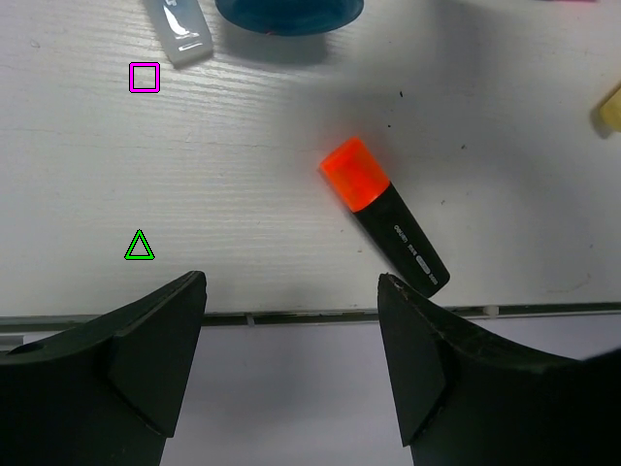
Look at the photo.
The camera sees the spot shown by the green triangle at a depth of 20.0 centimetres.
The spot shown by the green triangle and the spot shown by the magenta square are 8.4 centimetres apart.
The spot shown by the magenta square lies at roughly 18.7 centimetres from the camera.
